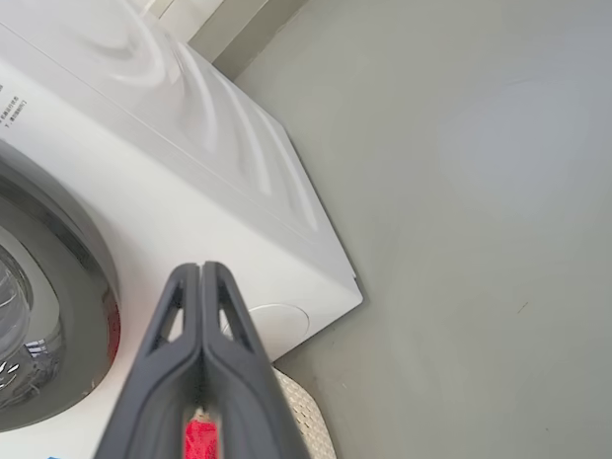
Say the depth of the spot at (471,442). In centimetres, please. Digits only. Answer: 51.1
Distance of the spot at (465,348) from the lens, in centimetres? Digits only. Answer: 56.4
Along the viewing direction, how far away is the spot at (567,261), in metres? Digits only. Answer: 0.547
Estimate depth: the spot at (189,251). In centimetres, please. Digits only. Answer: 50.0
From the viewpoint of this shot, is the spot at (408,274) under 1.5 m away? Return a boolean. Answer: True
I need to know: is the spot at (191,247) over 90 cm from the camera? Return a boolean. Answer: False
